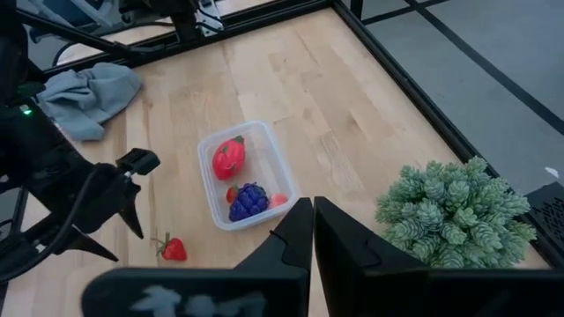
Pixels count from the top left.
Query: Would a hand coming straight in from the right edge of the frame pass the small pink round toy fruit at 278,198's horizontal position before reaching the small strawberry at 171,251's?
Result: Yes
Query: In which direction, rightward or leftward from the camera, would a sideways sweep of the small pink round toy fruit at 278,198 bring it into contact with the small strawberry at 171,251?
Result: Leftward
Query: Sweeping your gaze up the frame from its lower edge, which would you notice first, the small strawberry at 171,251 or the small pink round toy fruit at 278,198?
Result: The small strawberry
